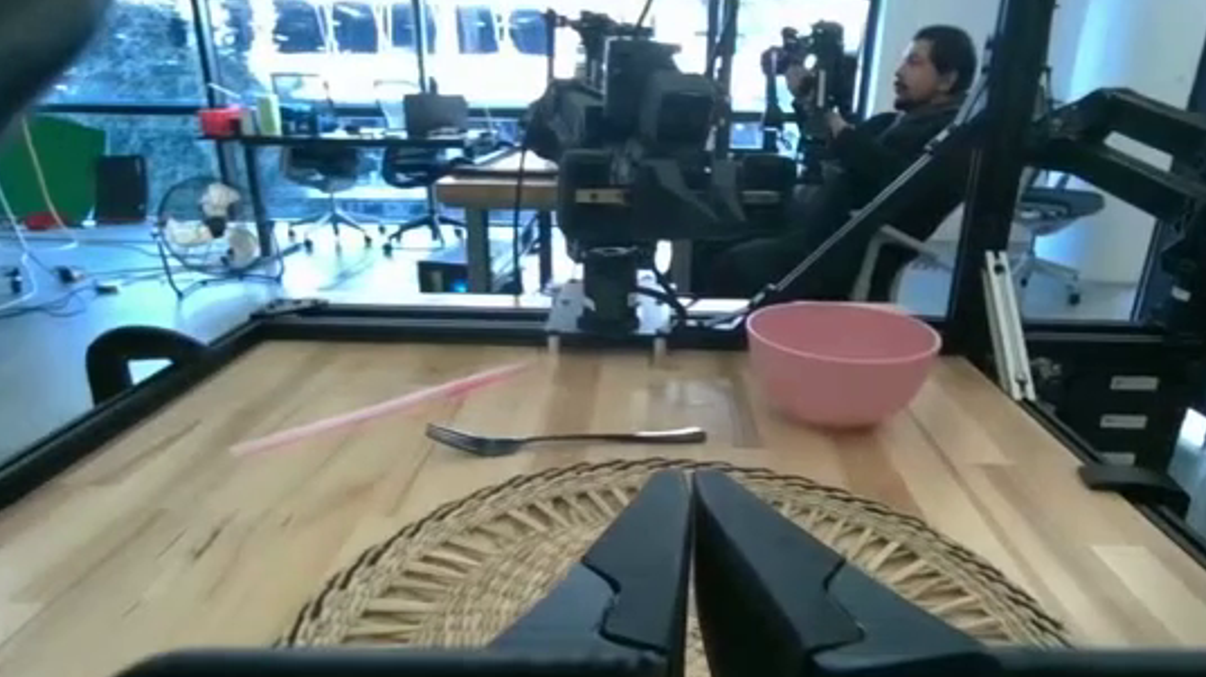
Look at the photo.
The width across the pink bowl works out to 13.1 centimeters.
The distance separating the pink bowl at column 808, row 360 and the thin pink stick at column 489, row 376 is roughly 29.1 centimeters.
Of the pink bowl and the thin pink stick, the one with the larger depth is the thin pink stick.
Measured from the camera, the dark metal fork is 54.3 centimeters away.
